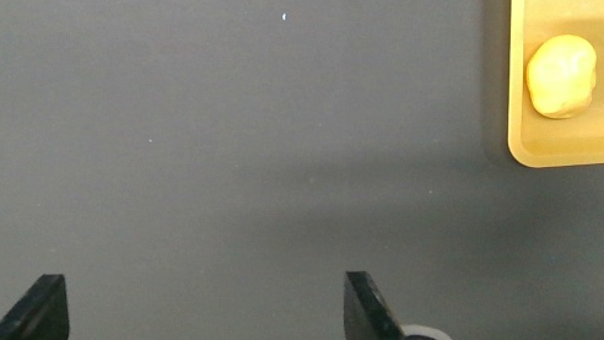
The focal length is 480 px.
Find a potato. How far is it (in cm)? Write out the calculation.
Pixel: (562, 76)
Edges: (561, 36), (561, 118)
Size in pixels = 118 - 36 = 82 px
True size ≈ 9.1 cm
Depth = focal length * true size / size in pixels = 480 * 9.1 / 82 = 53.3 cm
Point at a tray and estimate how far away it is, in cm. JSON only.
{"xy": [565, 146], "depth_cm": 55.9}
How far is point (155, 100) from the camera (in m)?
0.574
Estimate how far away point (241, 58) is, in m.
0.561
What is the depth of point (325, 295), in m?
0.614
